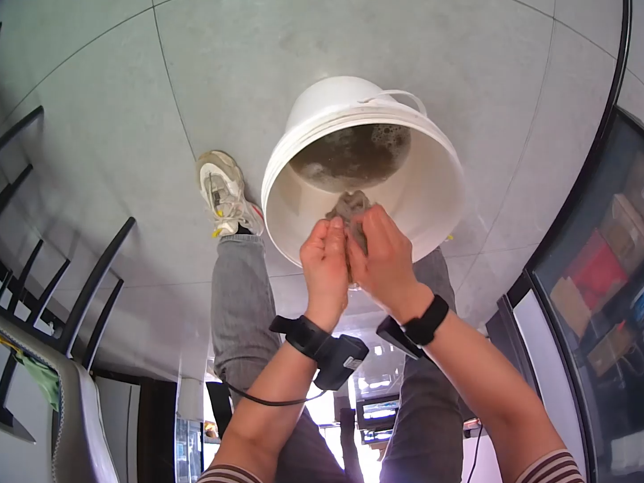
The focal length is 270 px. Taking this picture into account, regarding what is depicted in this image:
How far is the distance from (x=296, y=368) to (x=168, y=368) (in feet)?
7.62

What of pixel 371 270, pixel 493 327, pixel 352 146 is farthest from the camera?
pixel 493 327

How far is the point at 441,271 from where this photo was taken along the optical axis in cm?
55.3

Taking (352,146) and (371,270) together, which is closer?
(371,270)

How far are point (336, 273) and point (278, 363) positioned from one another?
0.12 metres

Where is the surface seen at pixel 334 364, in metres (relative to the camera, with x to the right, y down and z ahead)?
(0.013, 0.132, 0.273)

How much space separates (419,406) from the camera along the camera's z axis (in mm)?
382

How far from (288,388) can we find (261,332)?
0.15 metres

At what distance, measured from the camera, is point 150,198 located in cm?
57.7

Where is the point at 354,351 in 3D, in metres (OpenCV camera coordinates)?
(0.033, 0.116, 0.271)

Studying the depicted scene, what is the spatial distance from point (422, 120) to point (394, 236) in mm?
133

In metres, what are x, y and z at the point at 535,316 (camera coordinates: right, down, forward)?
(0.881, 0.310, 0.845)

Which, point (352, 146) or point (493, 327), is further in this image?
point (493, 327)

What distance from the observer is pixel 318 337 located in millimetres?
292

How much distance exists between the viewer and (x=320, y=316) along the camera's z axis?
294 millimetres

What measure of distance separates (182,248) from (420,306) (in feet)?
2.14

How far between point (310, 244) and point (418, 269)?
343mm

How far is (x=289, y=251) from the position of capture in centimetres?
37.4

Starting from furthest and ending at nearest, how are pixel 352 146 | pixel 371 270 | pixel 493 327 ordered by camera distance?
pixel 493 327 → pixel 352 146 → pixel 371 270

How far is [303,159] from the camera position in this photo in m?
0.48

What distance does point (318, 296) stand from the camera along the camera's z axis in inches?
11.66

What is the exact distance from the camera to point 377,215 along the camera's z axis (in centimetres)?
29.6
